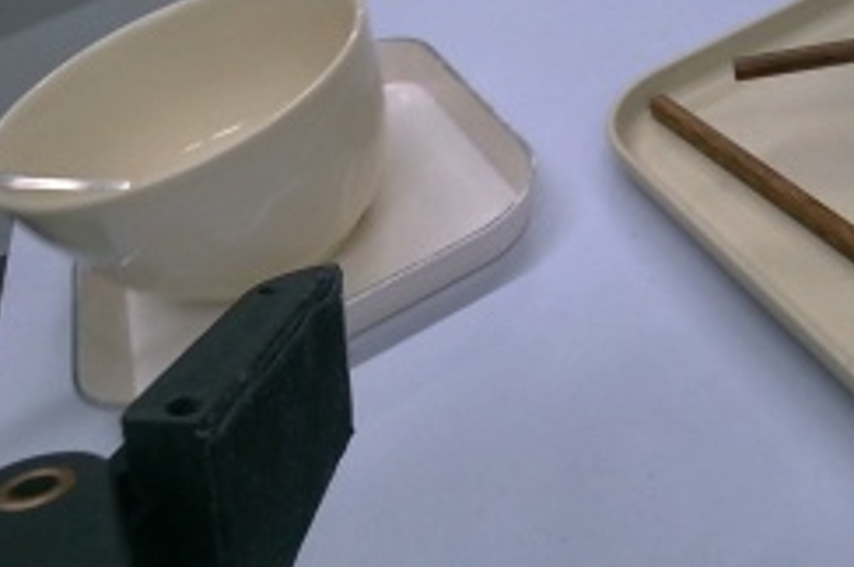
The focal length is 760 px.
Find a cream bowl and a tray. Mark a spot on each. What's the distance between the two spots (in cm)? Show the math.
Cream bowl: pixel (218, 106), depth ≈ 27.6 cm
Tray: pixel (449, 208), depth ≈ 25.4 cm
Gap in the image plane ≈ 9.5 cm
Depth gap = 27.6 − 25.4 = 2.2 cm
Total distance = √(gap in the image plane² + depth gap²) = √(9.5² + 2.2²) = 9.8 cm
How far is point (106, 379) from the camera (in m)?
0.224
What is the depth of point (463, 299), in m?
0.226
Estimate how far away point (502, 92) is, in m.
0.305
